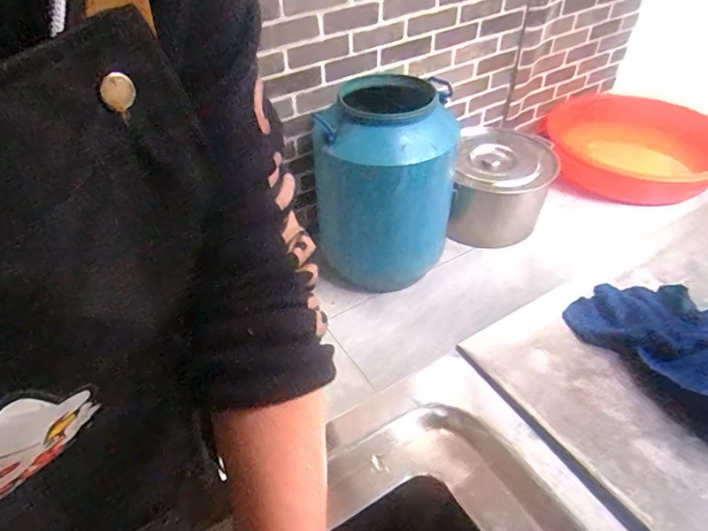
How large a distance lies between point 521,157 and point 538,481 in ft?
4.761

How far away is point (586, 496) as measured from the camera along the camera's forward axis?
34.0cm

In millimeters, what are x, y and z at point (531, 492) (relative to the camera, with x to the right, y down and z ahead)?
(121, 155, 345)

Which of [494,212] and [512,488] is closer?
[512,488]

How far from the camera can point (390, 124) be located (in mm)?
1225

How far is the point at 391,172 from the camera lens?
125.8 cm

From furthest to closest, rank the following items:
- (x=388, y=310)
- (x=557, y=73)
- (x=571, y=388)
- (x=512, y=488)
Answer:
(x=557, y=73)
(x=388, y=310)
(x=571, y=388)
(x=512, y=488)

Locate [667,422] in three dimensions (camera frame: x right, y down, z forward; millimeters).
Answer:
(223, 112, 364)

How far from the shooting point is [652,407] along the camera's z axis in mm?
373

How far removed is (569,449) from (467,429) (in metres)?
0.070

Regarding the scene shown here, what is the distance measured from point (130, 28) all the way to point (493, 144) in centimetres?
163.1

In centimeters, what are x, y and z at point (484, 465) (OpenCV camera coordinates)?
(9.3, 14.2, 36.0)

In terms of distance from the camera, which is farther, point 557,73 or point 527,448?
point 557,73

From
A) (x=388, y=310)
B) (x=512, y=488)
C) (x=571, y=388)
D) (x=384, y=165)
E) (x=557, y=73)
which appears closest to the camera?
(x=512, y=488)

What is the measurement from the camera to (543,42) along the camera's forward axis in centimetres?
191.1

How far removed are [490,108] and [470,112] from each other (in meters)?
0.081

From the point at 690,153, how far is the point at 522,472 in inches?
71.88

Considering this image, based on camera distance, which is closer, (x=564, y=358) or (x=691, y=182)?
(x=564, y=358)

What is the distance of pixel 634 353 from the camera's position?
1.317 ft

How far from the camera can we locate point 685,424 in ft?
1.186

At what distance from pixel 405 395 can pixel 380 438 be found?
41mm

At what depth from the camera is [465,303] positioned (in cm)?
142.3

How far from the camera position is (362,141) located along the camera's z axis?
1.273m
